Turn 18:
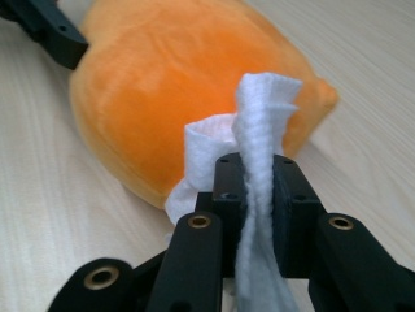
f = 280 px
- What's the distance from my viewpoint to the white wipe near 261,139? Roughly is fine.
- 9 cm
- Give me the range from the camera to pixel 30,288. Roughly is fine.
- 14 cm
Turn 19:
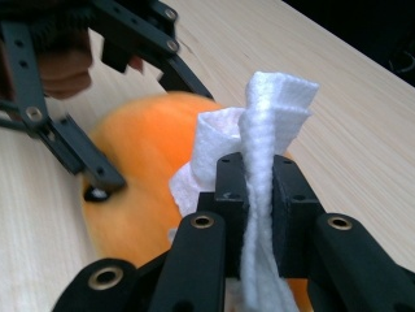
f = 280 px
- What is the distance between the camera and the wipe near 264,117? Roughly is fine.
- 9 cm
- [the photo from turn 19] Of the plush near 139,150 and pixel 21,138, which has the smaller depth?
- The plush near 139,150
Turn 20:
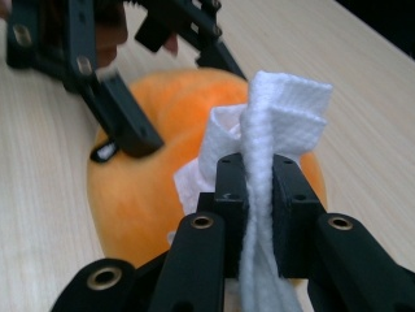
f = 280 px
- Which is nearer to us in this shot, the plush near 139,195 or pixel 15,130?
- The plush near 139,195
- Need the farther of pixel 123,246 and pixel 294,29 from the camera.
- Pixel 294,29
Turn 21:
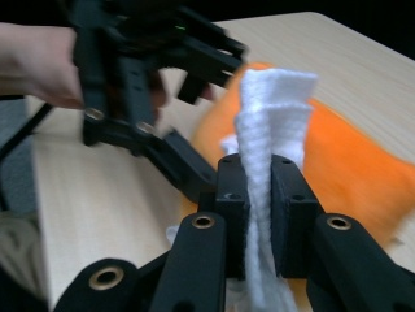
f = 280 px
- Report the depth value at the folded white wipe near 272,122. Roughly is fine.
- 10 cm
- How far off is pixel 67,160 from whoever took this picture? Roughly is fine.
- 28 cm
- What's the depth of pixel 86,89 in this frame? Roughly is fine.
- 14 cm
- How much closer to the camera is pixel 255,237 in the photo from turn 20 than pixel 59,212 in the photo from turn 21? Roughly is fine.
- 16 cm
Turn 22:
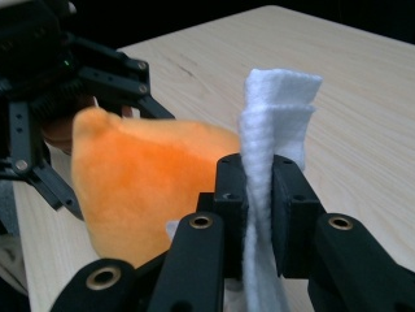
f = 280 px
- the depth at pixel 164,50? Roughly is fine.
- 54 cm
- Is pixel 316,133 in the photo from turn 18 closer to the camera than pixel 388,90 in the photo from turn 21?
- Yep
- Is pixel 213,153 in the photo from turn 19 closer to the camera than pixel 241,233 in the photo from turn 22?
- Nope
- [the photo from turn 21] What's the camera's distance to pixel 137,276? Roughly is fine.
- 6 cm
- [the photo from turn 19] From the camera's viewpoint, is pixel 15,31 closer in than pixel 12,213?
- Yep
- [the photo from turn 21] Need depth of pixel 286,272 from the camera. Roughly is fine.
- 8 cm
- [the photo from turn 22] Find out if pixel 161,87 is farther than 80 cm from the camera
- Nope
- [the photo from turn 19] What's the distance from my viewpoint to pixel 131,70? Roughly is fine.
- 34 cm
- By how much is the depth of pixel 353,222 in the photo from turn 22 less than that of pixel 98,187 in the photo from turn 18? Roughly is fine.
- 11 cm
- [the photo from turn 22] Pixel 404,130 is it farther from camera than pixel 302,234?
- Yep
